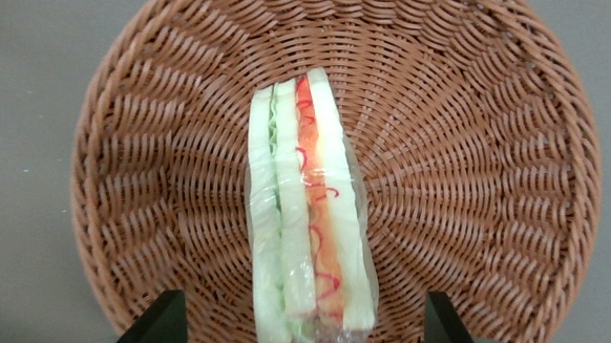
Q: How much higher or lower than the tool line is the sandwich located at column 309, row 215, as seen by the wrist camera?
A: 30 mm up
Q: After a 44 mm push forward along its pointing axis, is the end effector still shy of the basket located at column 493, row 121? Reply YES or NO.
A: YES
Q: What vertical correction in the tool frame aligns the tool tip with the basket located at column 493, row 121?
A: 65 mm up
Q: What is the lateral distance, with direction, from the gripper tips to the basket located at column 493, row 121?
A: 111 mm to the right
Q: Please estimate how far the sandwich located at column 309, row 215 lies ahead of the gripper tips along its pointing axis.
A: 17 mm
